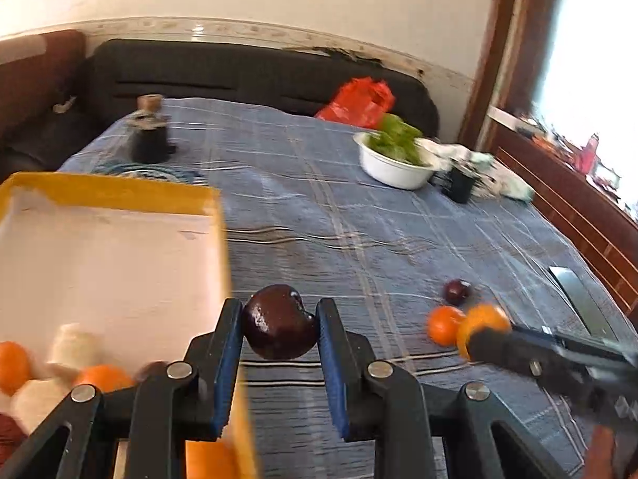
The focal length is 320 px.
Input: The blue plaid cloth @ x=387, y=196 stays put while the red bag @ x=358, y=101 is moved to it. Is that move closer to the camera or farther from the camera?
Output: closer
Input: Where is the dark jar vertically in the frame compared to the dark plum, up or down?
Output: up
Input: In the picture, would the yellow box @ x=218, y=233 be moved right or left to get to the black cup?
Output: right
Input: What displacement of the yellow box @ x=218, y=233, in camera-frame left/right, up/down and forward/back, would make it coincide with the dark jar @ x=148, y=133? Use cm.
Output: 13.4 to the left, 13.6 up, 15.4 forward
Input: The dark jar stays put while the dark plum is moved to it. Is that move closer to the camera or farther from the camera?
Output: farther
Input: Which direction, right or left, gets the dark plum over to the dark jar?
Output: left
